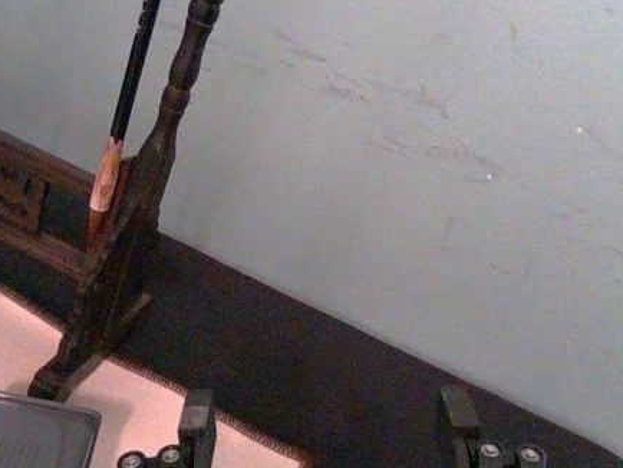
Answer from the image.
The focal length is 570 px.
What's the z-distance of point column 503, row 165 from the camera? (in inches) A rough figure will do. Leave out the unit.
15
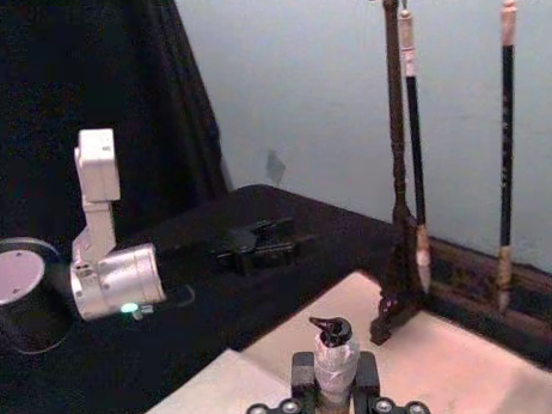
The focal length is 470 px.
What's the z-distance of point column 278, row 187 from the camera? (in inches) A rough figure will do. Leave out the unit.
38
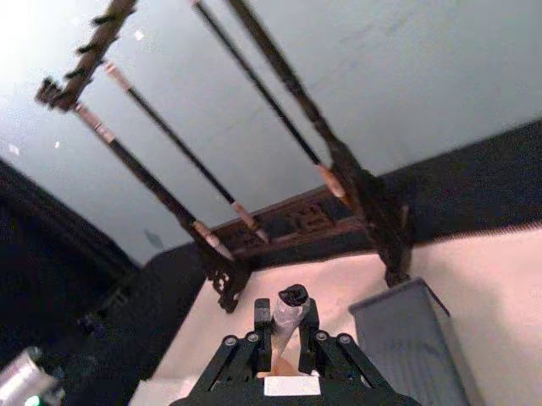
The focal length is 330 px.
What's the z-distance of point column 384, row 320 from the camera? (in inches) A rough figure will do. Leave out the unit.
9
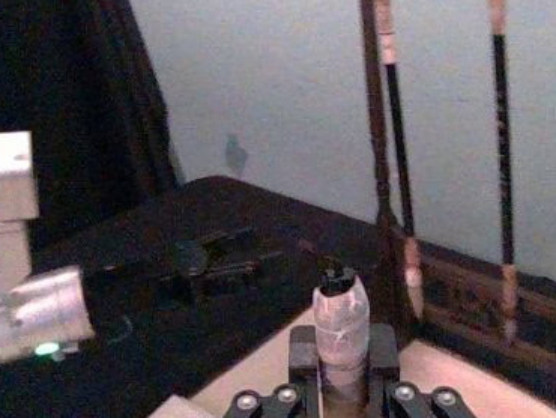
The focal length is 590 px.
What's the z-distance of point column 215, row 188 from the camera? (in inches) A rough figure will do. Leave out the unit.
38
